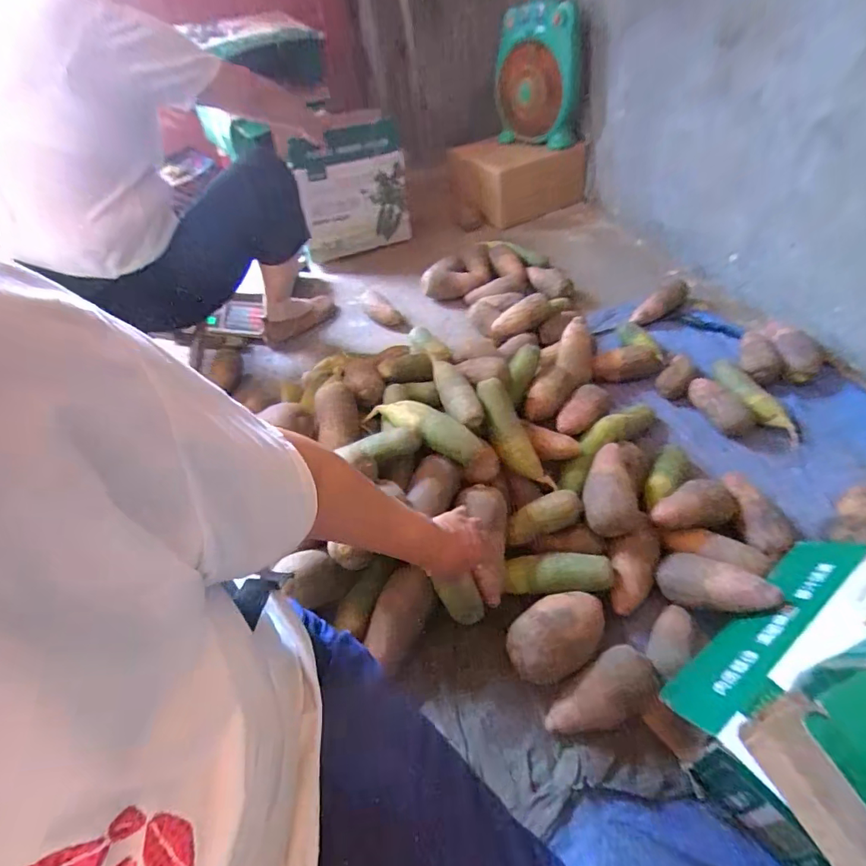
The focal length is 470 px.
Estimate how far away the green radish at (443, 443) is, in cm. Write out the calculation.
Opposite edges: (379, 404), (496, 476)
Real span: about 22.5 cm
Span in pixels = sqrt((496 - 379)^2 + (476 - 404)^2) = 137 px
Depth = focal length * real span / span in pixels = 470 * 22.5 / 137 = 77.2 cm
